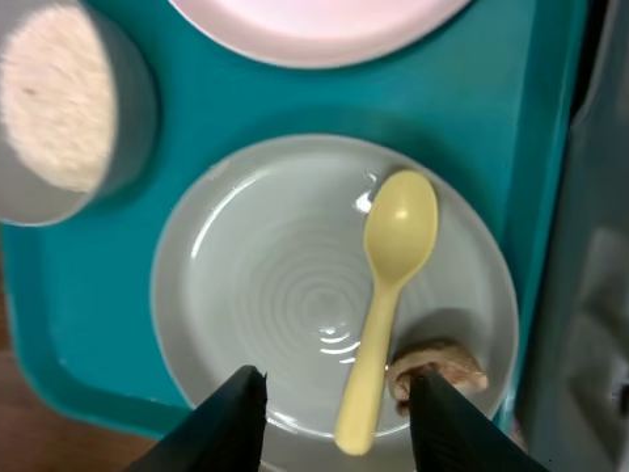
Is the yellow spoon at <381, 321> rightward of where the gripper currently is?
yes
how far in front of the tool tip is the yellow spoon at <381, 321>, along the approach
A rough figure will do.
roughly 4 inches
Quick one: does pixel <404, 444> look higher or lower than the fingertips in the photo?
lower
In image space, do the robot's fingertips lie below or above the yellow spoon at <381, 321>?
below
